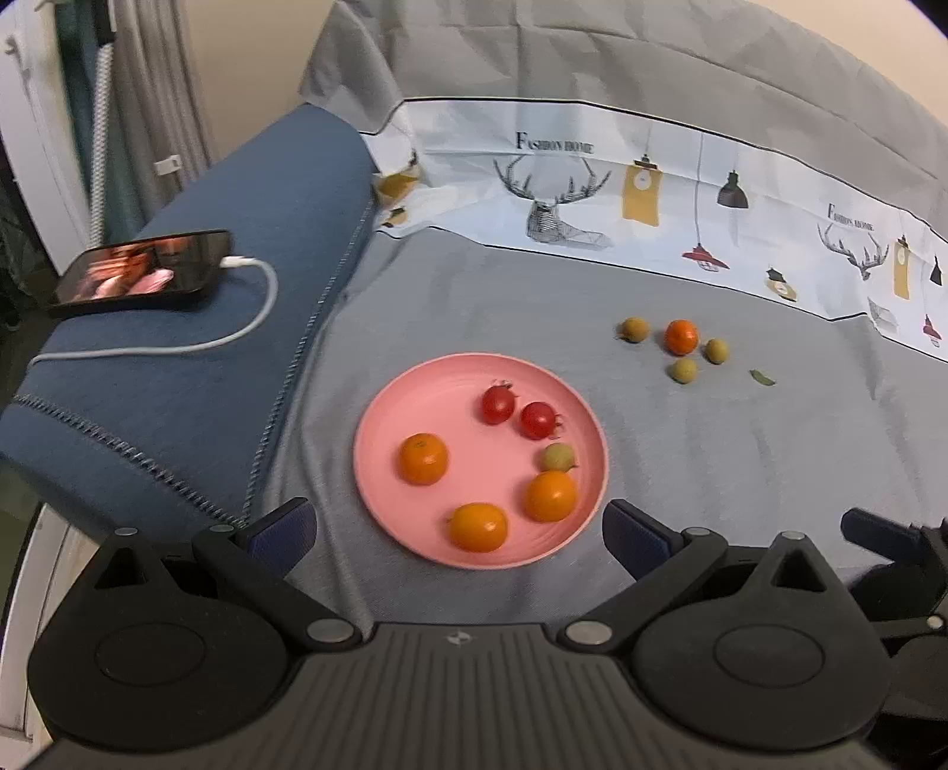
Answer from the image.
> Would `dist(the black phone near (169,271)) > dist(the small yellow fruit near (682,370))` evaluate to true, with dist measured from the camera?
No
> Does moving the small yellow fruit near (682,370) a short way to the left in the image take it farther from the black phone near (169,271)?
No
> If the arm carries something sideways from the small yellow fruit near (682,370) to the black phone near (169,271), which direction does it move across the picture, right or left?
Left
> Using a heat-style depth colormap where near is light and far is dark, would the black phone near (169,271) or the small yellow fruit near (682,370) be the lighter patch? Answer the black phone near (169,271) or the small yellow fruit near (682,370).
The black phone
